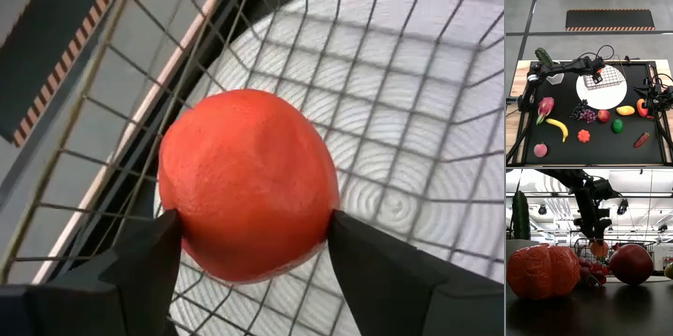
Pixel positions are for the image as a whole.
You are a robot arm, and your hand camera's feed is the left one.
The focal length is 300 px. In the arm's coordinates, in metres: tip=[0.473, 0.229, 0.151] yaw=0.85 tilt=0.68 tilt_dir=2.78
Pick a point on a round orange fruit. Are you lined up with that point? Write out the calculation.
Round orange fruit: pixel (249, 183)
Spot straight below the gripper: (255, 223)
Error right in the picture ≈ 0.003 m
Error up in the picture ≈ 0.009 m
Picture right, in the arm's axes = (cos(yaw), sin(yaw)) = (cos(0.85), sin(0.85)) = (0.660, 0.751)
Picture up, in the arm's axes = (-sin(yaw), cos(yaw)) = (-0.751, 0.660)
Move = error right × picture right + error up × picture up = 0.003 × (0.660, 0.751) + 0.009 × (-0.751, 0.660) = (-0.005, 0.008) m
New position = tip + move = (0.473, 0.229) + (-0.005, 0.008) = (0.468, 0.237) m
Distance to move = √((-0.005)² + 0.008²) = 0.009 m
Lined up (within 0.02 m)? 0.009 < 0.02, so yes
